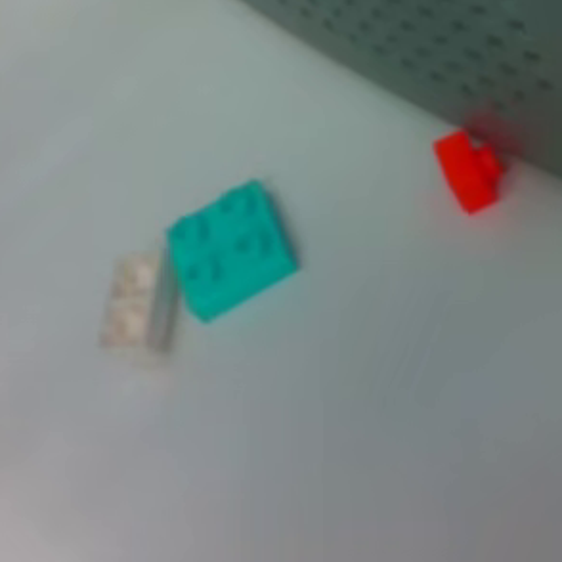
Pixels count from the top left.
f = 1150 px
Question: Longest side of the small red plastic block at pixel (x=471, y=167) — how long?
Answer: 2.1 centimeters.

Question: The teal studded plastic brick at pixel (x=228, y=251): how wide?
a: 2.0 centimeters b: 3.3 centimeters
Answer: b

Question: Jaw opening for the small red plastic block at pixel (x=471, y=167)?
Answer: 1.5 centimeters.

